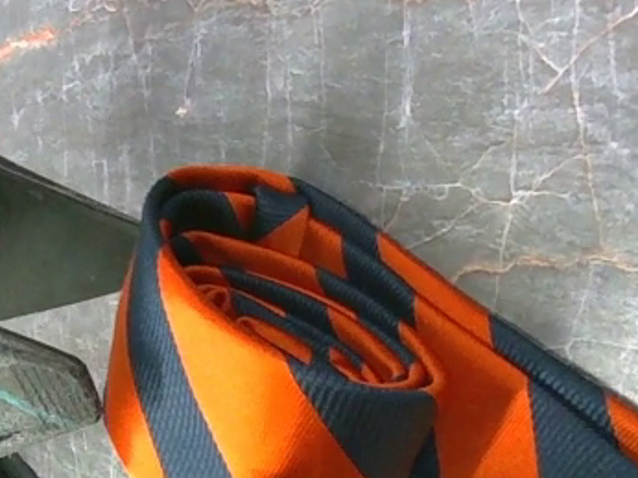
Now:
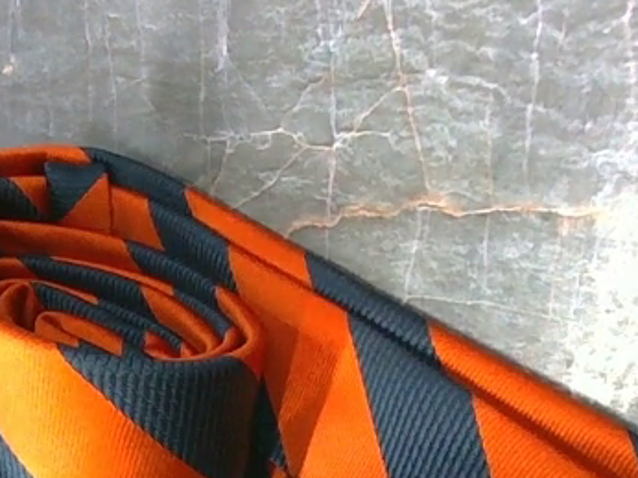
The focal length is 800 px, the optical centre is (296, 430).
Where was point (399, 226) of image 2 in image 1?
[570, 276]
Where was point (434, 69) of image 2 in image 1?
[616, 142]
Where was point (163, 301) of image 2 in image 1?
[347, 324]
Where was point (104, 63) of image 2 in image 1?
[282, 113]
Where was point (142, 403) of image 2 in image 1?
[343, 421]
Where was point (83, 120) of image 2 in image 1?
[256, 162]
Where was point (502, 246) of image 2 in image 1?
out of view
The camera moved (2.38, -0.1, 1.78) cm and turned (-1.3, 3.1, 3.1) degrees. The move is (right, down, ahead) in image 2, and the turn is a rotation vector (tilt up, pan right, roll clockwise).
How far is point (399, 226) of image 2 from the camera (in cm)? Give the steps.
Same point in image 1: (570, 276)
Lens distortion: small
Without the rotation = (570, 276) rotated by (1.3, -3.1, -3.1) degrees = (515, 247)
Shift in x = 515 - 399 = 116 px
Pixels from centre = 515 - 296 = 219 px
Depth = (focal length · move right - pixels from centre · move ahead) / shift = (800 · 2.38 - 219 · 1.78) / 116 = (1904 - 389.82) / 116 = 1514.18 / 116 = 13.1 cm
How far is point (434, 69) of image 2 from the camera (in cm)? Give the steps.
Same point in image 1: (616, 142)
Lens distortion: small
Without the rotation = (616, 142) rotated by (1.3, -3.1, -3.1) degrees = (553, 112)
Shift in x = 553 - 434 = 119 px
Pixels from centre = 553 - 296 = 257 px
Depth = (focal length · move right - pixels from centre · move ahead) / shift = (800 · 2.38 - 257 · 1.78) / 119 = (1904 - 457.46) / 119 = 1446.54 / 119 = 12.2 cm
